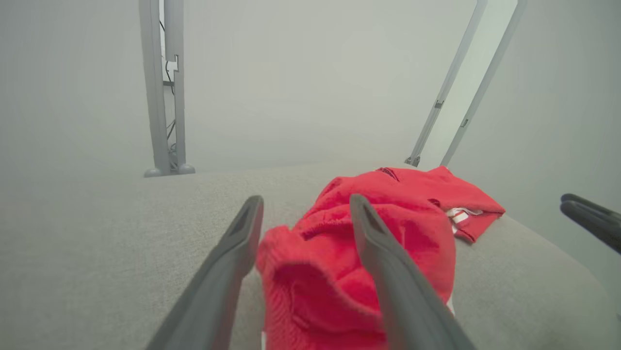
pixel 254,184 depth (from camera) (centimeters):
36.3
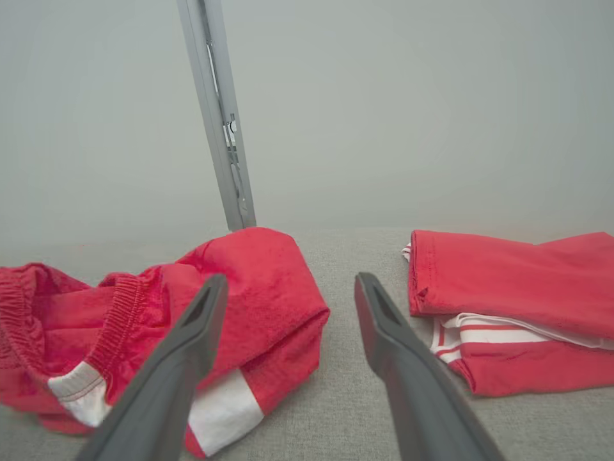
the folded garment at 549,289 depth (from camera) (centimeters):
25.1
